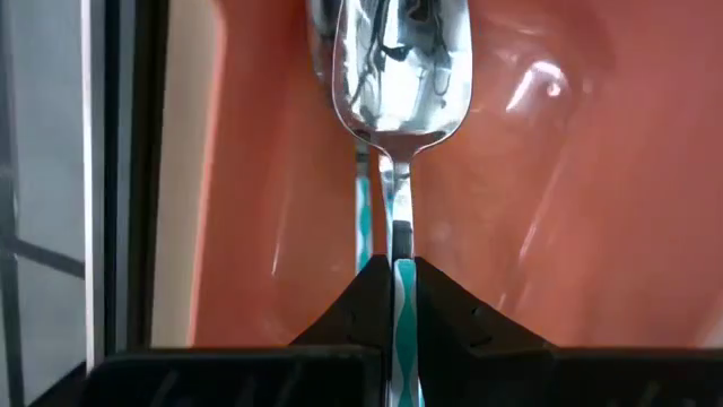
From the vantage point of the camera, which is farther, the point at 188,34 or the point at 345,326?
the point at 188,34

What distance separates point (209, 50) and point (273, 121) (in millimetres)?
48

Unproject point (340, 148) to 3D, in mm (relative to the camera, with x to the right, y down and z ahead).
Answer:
(-10, -25, 160)

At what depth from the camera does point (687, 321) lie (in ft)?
0.544

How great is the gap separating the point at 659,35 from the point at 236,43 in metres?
0.150

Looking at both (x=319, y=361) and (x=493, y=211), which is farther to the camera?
(x=493, y=211)

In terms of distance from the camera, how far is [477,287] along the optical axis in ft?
0.565

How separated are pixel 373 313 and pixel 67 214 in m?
1.517

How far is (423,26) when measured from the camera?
3.96 inches

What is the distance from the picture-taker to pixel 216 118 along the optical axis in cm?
11.4

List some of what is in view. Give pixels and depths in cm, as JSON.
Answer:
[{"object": "teal-handled spoon", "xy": [398, 135], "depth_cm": 10.7}]

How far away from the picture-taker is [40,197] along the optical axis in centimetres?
120.7

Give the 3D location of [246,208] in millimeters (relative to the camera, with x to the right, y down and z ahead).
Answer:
(-47, 1, 146)

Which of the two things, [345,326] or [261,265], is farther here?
[261,265]

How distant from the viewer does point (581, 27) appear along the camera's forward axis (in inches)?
5.37

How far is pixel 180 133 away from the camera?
171 millimetres

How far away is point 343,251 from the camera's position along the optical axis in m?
0.177

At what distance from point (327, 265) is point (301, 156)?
0.181ft
